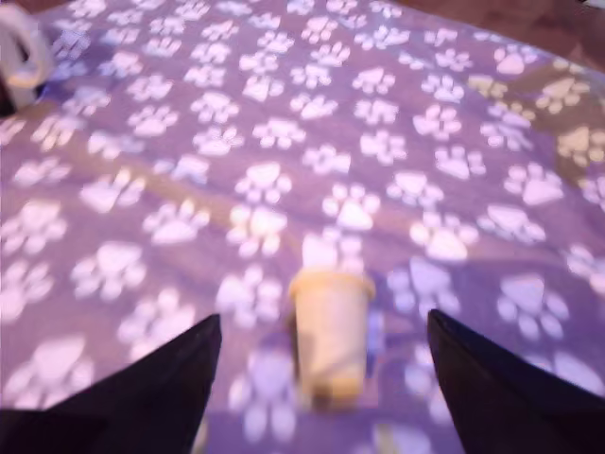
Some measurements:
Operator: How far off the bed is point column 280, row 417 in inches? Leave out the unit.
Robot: 0.0
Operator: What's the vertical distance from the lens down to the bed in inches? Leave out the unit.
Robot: 6.7
